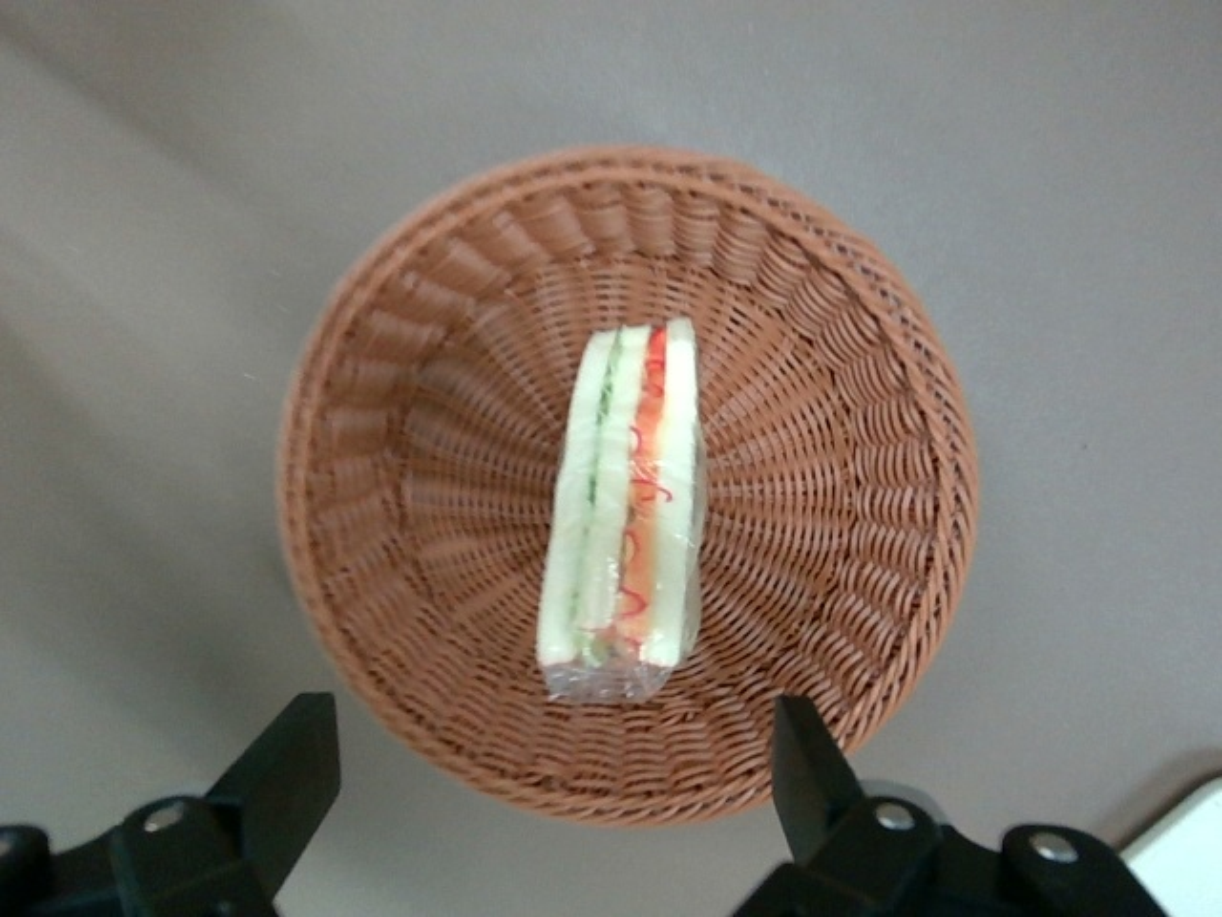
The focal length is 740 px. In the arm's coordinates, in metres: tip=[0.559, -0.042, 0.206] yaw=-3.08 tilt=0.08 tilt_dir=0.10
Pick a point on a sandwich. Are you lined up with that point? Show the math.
Sandwich: pixel (627, 516)
Going straight down, the gripper lands at: (599, 582)
Offset right in the image: about 0.008 m
Offset up in the image: about 0.019 m
Image right, in the arm's axes = (cos(yaw), sin(yaw)) = (cos(-3.08), sin(-3.08)) = (-0.998, -0.062)
Image up, in the arm's axes = (-sin(yaw), cos(yaw)) = (0.062, -0.998)
Move = offset right * image right + offset up * image up = 0.008 * (-0.998, -0.062) + 0.019 * (0.062, -0.998) = (-0.007, -0.019) m
Goal = tip + move = (0.559, -0.042) + (-0.007, -0.019) = (0.552, -0.061) m
Length of the move = sqrt((-0.007)^2 + (-0.019)^2) = 0.02025 m
Lined up (within 0.02 m)? 0.02025 >= 0.02, so no
